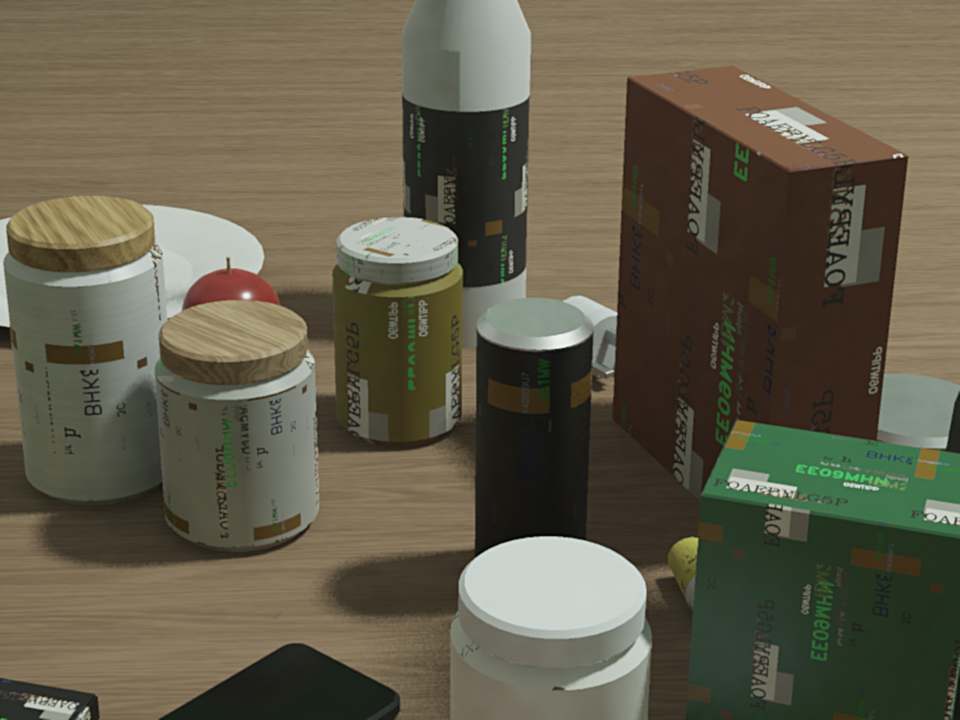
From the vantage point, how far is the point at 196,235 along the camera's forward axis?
125.7cm

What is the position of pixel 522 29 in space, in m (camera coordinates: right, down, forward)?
(0.025, -0.192, 1.057)

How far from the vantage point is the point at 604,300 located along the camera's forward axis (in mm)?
1185

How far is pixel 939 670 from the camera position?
0.60m

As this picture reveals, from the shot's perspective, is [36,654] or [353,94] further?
[353,94]

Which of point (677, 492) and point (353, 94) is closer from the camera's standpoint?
point (677, 492)

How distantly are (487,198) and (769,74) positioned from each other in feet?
2.21

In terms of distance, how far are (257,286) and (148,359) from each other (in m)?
0.17

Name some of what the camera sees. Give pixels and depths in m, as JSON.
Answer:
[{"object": "box", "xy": [749, 267], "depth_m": 0.856}]

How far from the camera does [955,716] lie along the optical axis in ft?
2.35

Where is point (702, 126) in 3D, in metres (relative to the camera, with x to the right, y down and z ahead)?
(0.107, -0.113, 0.877)

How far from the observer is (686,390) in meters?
0.94

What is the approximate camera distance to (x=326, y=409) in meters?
1.04

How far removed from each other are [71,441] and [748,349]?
0.34 m

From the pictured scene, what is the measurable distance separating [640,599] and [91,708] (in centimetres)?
27.4

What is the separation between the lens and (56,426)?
0.91 meters

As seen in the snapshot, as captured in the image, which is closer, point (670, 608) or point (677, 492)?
point (670, 608)

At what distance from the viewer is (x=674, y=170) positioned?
91.1 centimetres
